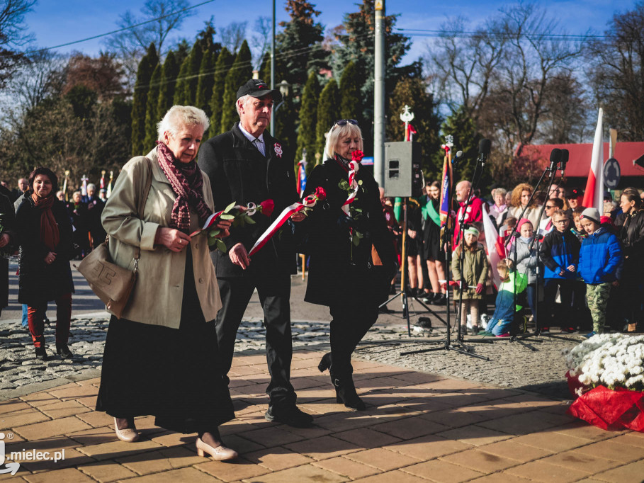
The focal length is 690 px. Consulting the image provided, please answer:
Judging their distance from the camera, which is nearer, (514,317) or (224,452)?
(224,452)

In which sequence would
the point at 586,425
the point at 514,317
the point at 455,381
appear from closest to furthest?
the point at 586,425 → the point at 455,381 → the point at 514,317

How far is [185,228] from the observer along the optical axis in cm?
386

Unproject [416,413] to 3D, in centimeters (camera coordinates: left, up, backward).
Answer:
(-65, -118, -471)

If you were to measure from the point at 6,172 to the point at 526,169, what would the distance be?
90.1ft

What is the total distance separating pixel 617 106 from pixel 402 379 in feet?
122

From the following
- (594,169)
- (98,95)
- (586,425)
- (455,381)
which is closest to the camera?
(586,425)

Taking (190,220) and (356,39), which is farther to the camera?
(356,39)

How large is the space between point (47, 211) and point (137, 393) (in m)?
3.56

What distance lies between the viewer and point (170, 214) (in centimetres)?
385

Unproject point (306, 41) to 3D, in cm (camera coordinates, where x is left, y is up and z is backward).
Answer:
(102, 1300, -4452)

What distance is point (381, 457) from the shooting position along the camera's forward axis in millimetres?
3844

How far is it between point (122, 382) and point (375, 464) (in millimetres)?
1485

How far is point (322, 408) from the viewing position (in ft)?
15.8

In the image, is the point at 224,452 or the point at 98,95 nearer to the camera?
the point at 224,452

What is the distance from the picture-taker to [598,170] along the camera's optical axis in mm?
10731

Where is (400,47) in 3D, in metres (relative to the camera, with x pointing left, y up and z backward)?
(-4.21, 10.43, -36.88)

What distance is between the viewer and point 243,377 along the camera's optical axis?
5.71 metres

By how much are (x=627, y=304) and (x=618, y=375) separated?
545 cm

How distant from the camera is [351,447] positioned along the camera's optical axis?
158 inches

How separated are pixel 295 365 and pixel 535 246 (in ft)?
13.9

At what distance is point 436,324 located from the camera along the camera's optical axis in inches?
360

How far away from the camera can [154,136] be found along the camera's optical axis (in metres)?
42.6
